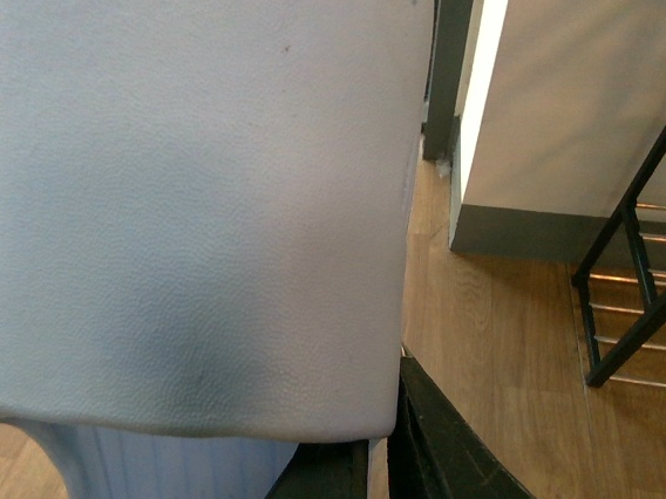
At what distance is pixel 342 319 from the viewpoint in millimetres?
68

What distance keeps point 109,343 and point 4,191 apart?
2.6 cm

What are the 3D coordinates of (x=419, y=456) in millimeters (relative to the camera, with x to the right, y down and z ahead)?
(13, 30, 68)

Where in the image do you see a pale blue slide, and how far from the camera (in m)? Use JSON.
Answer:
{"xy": [190, 205], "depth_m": 0.062}

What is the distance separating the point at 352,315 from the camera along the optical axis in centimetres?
6.9

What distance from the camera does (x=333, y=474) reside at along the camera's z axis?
6.1cm

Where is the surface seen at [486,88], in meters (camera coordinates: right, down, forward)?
(0.197, -0.207, 0.605)

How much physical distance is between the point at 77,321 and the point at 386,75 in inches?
2.18

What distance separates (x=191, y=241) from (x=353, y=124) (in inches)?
1.10

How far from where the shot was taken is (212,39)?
0.202 feet

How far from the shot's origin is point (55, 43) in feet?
0.204

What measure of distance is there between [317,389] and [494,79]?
23.29 inches

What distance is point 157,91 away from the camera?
0.202 ft

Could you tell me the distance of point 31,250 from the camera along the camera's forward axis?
2.48 inches

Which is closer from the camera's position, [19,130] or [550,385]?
[19,130]

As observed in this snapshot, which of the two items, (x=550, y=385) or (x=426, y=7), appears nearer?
(x=426, y=7)

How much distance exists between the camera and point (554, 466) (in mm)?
569
